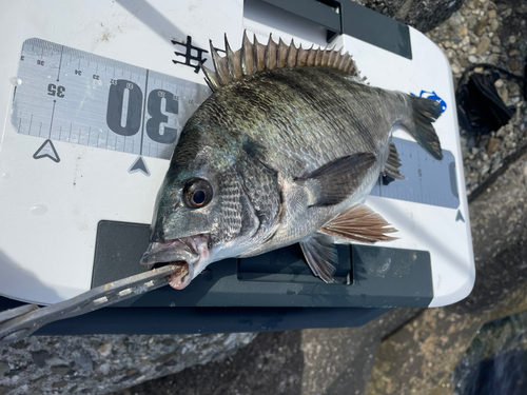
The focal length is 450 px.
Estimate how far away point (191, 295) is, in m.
0.35
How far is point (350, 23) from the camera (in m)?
0.47
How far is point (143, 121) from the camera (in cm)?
36.2
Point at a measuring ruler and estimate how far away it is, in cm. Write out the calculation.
Pixel: (157, 117)
Edge pixels: (18, 85), (454, 183)
Apparent size = √((454 − 18)² + (183 − 85)²) = 447 px
Actual size ≈ 35.1 cm
Depth = focal length × actual size / apparent size = 450 × 35.1 / 447 = 35.3 cm
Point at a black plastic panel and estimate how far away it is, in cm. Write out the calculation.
Pixel: (275, 275)
Edge pixels: (95, 265), (430, 284)
Apparent size = √((430 − 95)² + (284 − 265)²) = 336 px
Actual size ≈ 28.9 cm
Depth = focal length × actual size / apparent size = 450 × 28.9 / 336 = 38.7 cm
